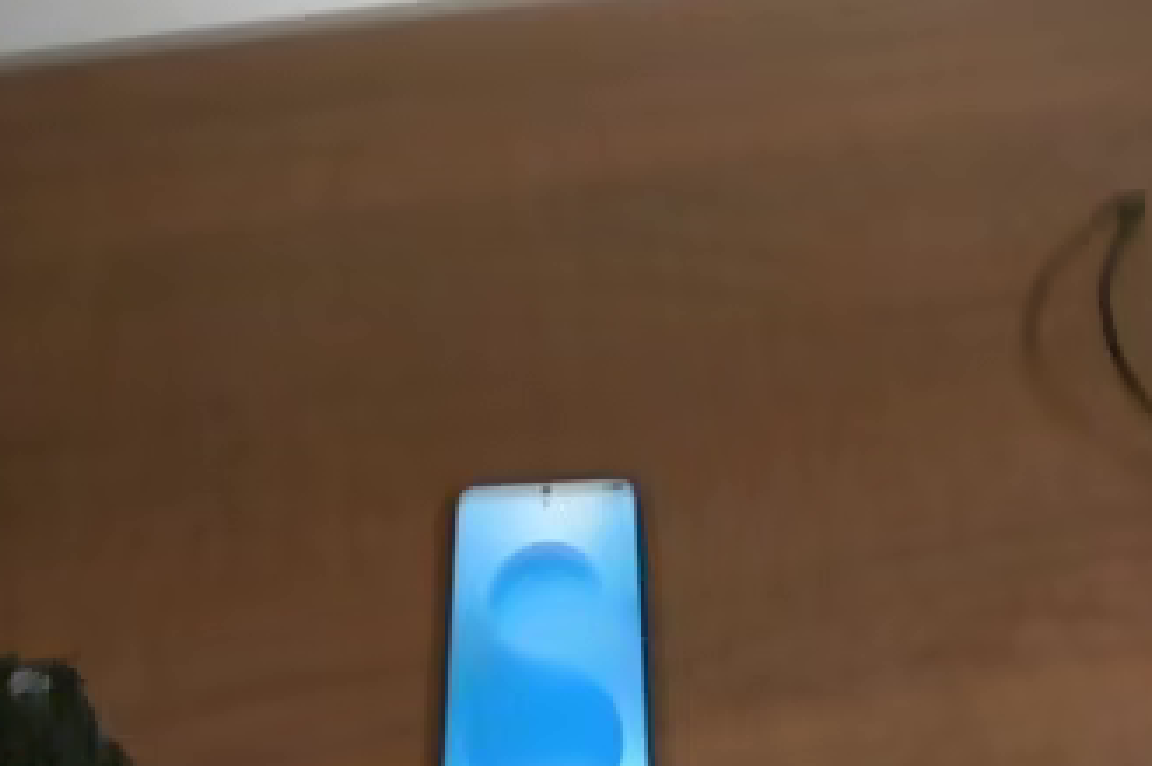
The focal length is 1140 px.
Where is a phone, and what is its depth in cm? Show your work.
Location: (551, 764)
Edge pixels: (446, 703), (645, 695)
Span in pixels = sqrt((645 - 446)^2 + (703 - 695)^2) = 199 px
Actual span: about 7.3 cm
Depth = focal length * actual span / span in pixels = 1140 * 7.3 / 199 = 41.8 cm
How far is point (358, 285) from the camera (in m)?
0.533
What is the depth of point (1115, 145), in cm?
58.3
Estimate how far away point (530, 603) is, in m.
0.438
